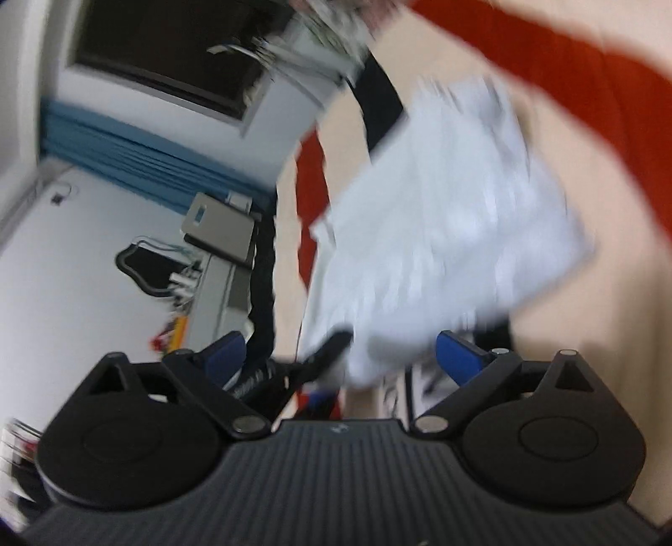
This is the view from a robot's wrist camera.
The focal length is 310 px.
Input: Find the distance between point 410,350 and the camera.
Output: 0.20 m.
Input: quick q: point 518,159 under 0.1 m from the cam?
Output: No.
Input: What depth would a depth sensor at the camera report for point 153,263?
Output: 1.65 m.
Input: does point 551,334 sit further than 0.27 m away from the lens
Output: No.
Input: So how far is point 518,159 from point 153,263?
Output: 1.95 m.
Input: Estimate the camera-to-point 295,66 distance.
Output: 1.21 m.
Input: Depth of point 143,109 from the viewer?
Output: 1.53 m.
